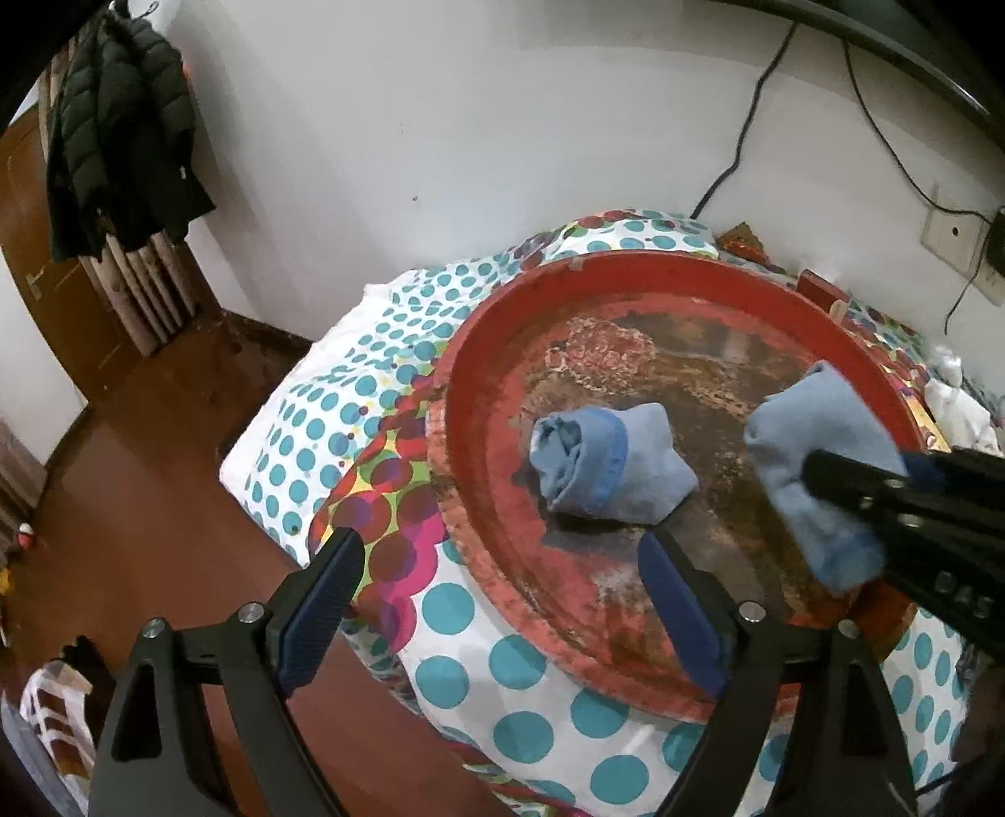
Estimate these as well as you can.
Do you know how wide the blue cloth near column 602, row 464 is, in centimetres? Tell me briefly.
The true width of the blue cloth near column 602, row 464 is 4.9 cm.

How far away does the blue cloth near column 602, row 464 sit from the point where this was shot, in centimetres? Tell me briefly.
The blue cloth near column 602, row 464 is at a depth of 15.2 cm.

